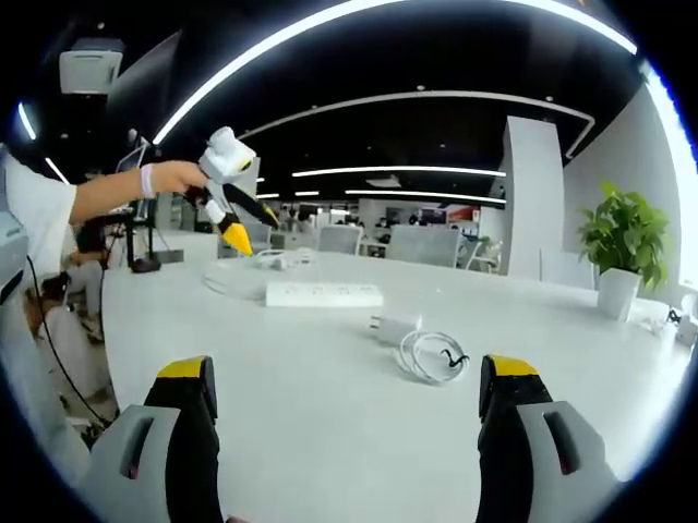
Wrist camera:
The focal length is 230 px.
[request] What's the depth of the small white charger cube seen at [394, 325] in this frame, in m? Answer in a sentence.
[reply] Judging by eye, the small white charger cube seen at [394, 325] is 0.26 m from the camera.
[request] What's the depth of the spot at pixel [317, 105] in this frame, in m? Answer in a sentence.
[reply] Judging by eye, the spot at pixel [317, 105] is 2.75 m from the camera.
[request] What's the depth of the spot at pixel [397, 208] in this frame, in m? Answer in a sentence.
[reply] Judging by eye, the spot at pixel [397, 208] is 4.71 m from the camera.
